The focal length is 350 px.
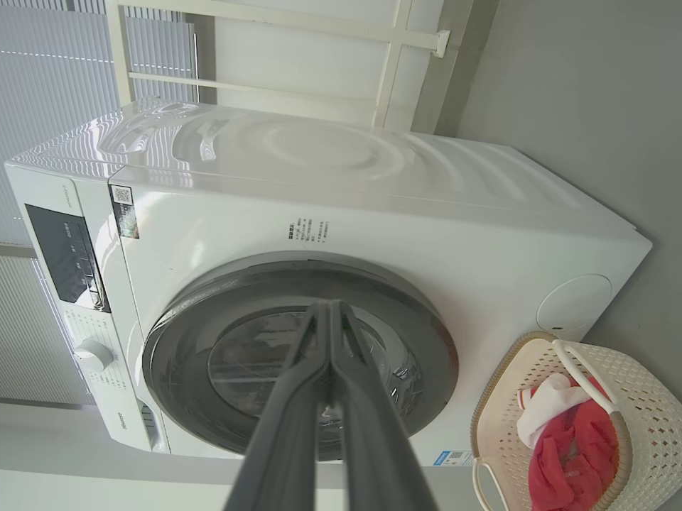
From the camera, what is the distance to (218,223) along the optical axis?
1.348 feet

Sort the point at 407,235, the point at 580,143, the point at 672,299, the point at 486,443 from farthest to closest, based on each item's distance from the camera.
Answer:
the point at 580,143
the point at 486,443
the point at 672,299
the point at 407,235

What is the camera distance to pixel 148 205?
398 millimetres

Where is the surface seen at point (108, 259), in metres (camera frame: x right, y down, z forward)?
(-0.299, 0.004, 0.427)

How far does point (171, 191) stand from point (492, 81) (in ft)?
3.39

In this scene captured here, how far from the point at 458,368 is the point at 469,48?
3.317 ft

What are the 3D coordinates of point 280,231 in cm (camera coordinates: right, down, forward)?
(-7.3, -2.9, 41.6)

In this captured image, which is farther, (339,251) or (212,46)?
(212,46)

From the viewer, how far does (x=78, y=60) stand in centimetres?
105.9

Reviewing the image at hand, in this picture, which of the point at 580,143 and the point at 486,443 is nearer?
the point at 486,443

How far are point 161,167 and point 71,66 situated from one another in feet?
3.31

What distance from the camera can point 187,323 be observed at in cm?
41.9

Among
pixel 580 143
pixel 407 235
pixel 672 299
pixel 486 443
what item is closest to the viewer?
pixel 407 235

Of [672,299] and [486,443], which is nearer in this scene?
[672,299]

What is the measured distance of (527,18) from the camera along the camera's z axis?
93.7cm

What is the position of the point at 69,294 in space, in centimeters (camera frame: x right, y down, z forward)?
(-37.8, 5.3, 45.3)

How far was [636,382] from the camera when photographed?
0.41 meters

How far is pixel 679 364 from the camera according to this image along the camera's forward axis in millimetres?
451

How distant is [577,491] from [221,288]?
1.672 ft

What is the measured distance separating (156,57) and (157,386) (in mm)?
1028

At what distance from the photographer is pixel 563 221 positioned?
18.57 inches

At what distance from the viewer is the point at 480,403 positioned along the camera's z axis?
21.69 inches

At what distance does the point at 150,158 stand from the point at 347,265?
0.29 metres
